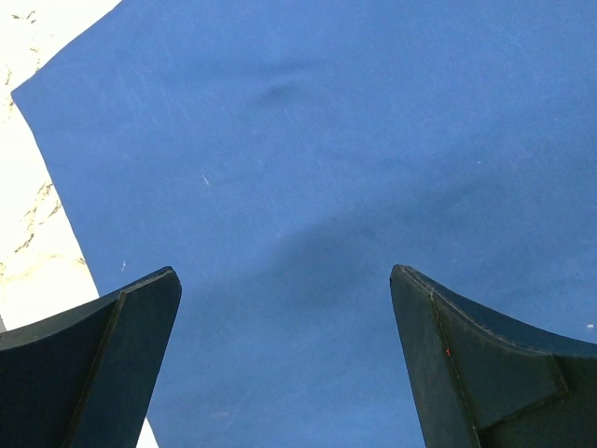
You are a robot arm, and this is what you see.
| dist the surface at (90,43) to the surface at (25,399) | 31 cm |
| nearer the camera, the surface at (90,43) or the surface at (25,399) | The surface at (25,399) |
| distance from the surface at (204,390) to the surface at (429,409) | 21 cm |
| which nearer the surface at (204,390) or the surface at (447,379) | The surface at (447,379) |
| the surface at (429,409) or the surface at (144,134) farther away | The surface at (144,134) |
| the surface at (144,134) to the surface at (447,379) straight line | 27 cm |
